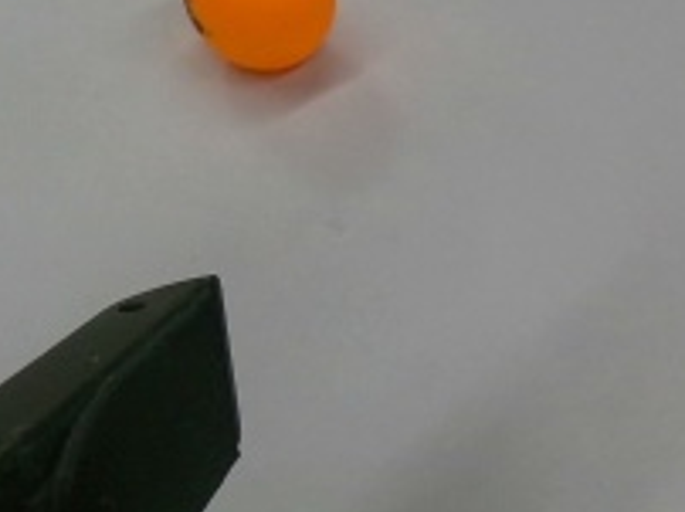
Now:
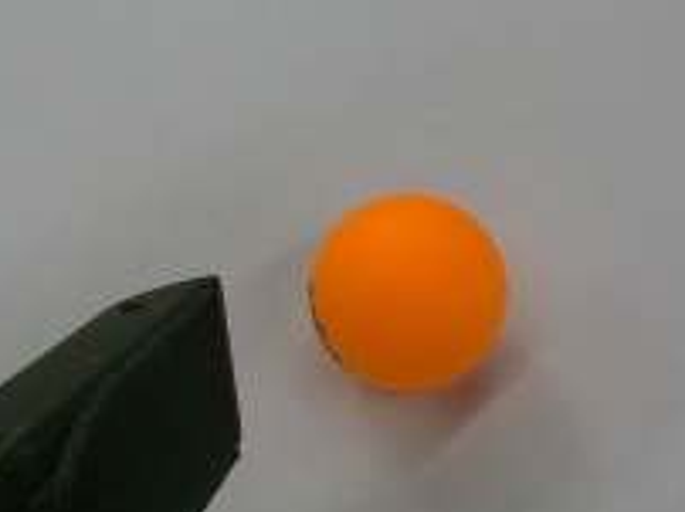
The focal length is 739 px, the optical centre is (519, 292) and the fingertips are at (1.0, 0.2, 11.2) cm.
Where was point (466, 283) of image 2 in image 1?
out of view
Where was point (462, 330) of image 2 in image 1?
[303, 27]
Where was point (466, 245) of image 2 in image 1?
out of view
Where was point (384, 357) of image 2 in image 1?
[244, 42]
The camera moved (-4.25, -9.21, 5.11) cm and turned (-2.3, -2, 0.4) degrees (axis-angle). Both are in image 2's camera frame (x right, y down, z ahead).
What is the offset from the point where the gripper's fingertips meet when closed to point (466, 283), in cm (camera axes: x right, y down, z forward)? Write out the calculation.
Same point in image 1: out of view, so can't triangulate
Depth ≈ 14.4 cm
Right of the camera = (x − centre x) × depth ÷ focal length = (466 − 519) × 14.4 ÷ 739 = -1.0 cm
Down from the camera = (y − centre y) × depth ÷ focal length = (283 − 292) × 14.4 ÷ 739 = -0.2 cm
From the fingertips = (right, down, depth) − fingertips = (-1.0, -0.2, 14.4) − (1.0, 0.2, 11.2) = (-2.0, -0.4, 3.2) cm
Between the fingers? no
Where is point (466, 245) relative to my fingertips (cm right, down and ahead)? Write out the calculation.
Same point in image 1: out of view, so can't triangulate
Depth ≈ 14.6 cm
Right of the camera = (x − centre x) × depth ÷ focal length = (466 − 519) × 14.6 ÷ 739 = -1.0 cm
Down from the camera = (y − centre y) × depth ÷ focal length = (245 − 292) × 14.6 ÷ 739 = -0.9 cm
From the fingertips = (right, down, depth) − fingertips = (-1.0, -0.9, 14.6) − (1.0, 0.2, 11.2) = (-2.0, -1.1, 3.4) cm
Between the fingers? no
